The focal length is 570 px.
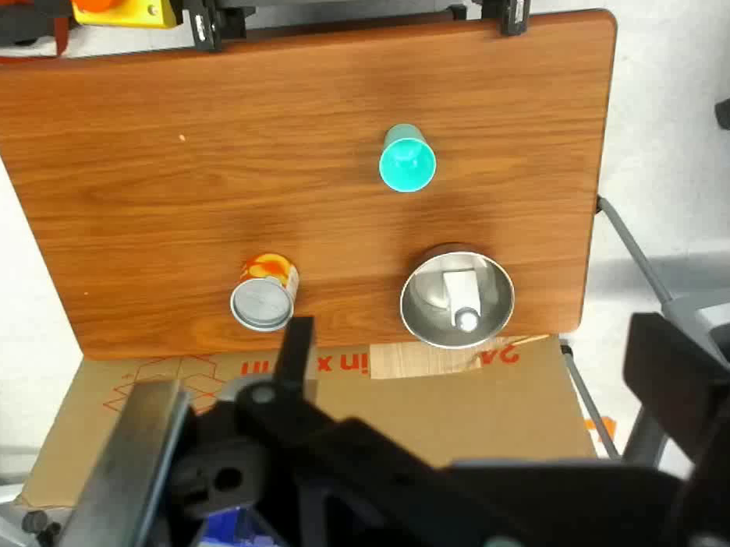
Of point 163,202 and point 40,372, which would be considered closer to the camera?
point 163,202

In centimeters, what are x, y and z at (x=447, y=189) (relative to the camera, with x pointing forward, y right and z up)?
(58.3, 8.4, 8.6)

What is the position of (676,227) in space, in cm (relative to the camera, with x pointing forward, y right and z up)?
(140.5, 77.0, 11.3)

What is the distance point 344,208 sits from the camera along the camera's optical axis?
1.952 ft

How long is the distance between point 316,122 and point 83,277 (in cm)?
31.9

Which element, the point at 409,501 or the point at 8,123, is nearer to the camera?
the point at 409,501

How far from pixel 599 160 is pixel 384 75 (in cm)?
22.7

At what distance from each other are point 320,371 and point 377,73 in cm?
35.5

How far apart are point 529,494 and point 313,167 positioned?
0.51m

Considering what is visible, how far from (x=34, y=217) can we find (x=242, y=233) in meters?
0.21

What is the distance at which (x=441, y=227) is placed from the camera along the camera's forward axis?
0.60 m

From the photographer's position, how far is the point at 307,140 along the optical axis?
1.823ft

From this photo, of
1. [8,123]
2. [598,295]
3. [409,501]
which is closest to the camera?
[409,501]

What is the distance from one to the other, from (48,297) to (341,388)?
3.714 feet

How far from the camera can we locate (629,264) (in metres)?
1.45

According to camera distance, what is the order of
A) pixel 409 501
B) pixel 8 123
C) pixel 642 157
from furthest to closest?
pixel 642 157 > pixel 8 123 > pixel 409 501

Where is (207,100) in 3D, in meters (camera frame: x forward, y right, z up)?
(0.537, -0.147, 0.162)

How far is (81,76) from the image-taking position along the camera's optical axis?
530 millimetres

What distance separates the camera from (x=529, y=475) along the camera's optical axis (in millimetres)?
95

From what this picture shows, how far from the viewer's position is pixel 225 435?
0.11 meters

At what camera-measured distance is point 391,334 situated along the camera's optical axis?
0.68 metres

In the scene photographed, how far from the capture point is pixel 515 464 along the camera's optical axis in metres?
0.10

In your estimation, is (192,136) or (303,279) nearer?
(192,136)
